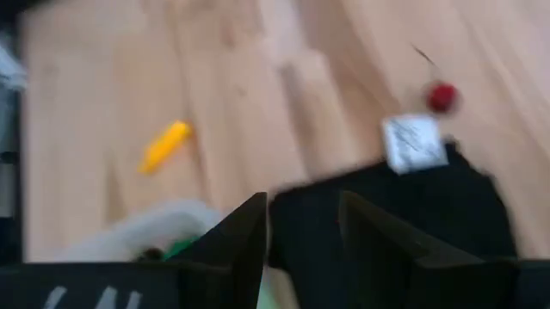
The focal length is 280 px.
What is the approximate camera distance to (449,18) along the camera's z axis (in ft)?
0.717

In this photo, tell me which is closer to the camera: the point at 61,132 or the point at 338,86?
the point at 338,86

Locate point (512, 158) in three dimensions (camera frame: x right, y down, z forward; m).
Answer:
(0.165, 0.003, 0.188)

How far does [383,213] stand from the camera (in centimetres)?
8.3

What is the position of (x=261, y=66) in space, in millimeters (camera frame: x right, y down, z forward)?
(-13, -82, 261)

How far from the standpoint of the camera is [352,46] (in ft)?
0.781

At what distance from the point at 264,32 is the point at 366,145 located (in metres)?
0.145

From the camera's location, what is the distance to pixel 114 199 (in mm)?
280

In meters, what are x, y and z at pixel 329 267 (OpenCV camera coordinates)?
(0.037, 0.077, 0.188)

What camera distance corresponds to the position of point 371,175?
20.5cm

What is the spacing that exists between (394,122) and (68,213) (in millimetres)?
332

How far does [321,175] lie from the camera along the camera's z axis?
8.82 inches

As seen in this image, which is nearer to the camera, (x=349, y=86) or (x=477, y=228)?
(x=477, y=228)

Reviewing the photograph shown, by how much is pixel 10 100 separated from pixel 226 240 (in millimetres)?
447

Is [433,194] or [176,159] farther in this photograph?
[176,159]

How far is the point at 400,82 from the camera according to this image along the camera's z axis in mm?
220

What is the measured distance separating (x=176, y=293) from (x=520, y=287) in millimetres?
44

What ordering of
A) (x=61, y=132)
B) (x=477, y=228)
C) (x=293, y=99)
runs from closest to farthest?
(x=477, y=228) < (x=293, y=99) < (x=61, y=132)

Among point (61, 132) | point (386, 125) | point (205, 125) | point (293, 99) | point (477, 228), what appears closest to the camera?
point (477, 228)

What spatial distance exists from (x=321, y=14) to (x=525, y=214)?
22.1 cm

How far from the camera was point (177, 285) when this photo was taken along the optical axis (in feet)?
0.116

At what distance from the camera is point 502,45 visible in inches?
8.01

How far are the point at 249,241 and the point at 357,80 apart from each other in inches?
7.70
